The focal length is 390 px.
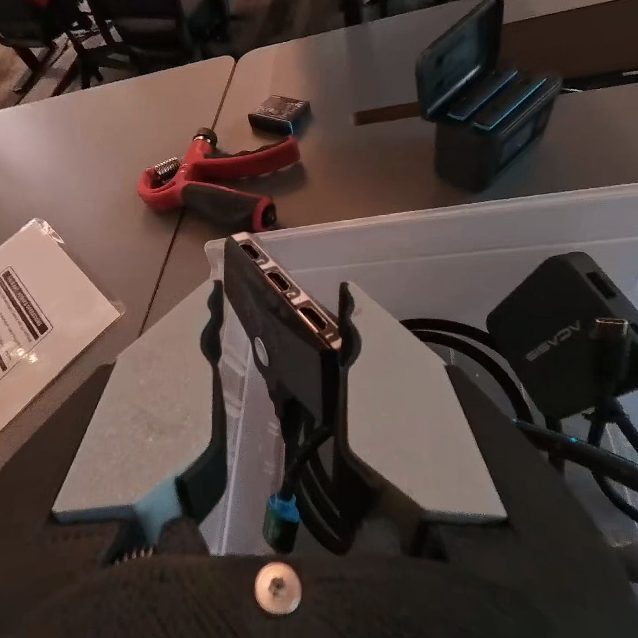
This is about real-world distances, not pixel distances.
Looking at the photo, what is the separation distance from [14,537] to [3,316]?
398 mm

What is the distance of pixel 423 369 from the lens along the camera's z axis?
0.094 metres

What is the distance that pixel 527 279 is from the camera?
7.48 inches

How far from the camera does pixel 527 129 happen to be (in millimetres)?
278

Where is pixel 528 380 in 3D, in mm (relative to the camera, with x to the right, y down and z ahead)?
(98, 29, 194)

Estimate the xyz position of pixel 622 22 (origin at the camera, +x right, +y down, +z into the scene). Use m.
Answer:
(0.254, -0.252, 0.355)

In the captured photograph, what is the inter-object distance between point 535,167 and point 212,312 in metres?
0.292

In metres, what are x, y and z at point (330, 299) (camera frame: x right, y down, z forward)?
(0.006, -0.011, 0.226)

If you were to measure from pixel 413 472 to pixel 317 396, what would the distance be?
6.7 centimetres

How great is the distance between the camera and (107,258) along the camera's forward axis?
1.175 feet

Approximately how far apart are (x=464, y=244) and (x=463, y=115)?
0.131m

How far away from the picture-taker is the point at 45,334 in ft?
1.072

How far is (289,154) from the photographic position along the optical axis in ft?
1.134

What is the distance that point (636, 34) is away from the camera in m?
0.345

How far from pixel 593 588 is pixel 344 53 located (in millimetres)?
497

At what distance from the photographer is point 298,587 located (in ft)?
0.166

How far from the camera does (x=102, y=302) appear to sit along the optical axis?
0.331 m

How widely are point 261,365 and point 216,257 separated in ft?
0.212
